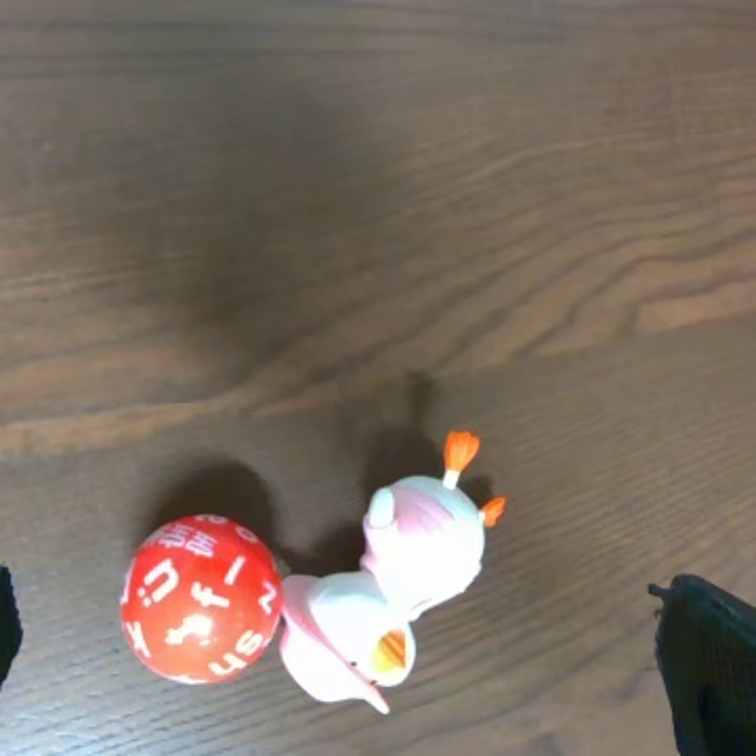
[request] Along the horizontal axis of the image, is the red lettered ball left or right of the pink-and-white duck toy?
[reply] left
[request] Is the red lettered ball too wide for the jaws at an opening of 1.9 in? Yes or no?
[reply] yes
